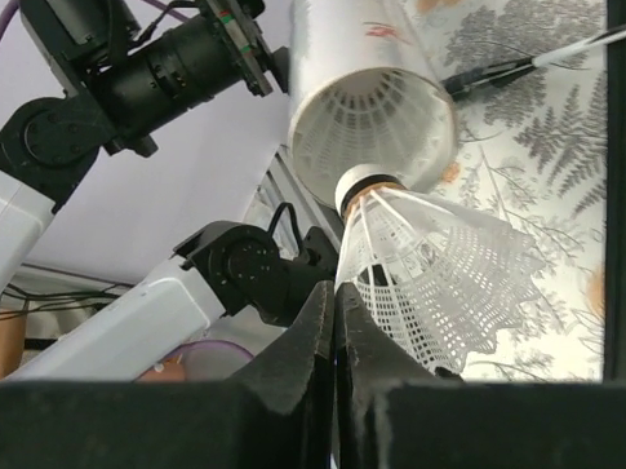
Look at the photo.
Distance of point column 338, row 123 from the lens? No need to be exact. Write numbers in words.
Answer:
Two hundred thirty-five millimetres.
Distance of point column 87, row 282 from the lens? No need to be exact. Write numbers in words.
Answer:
Seven hundred forty-two millimetres.
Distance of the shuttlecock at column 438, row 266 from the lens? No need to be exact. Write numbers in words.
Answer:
One hundred sixty-seven millimetres.
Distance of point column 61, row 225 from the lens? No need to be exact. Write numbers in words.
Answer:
Seven hundred eleven millimetres.
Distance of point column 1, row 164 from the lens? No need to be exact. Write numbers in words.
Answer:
Three hundred forty-four millimetres.
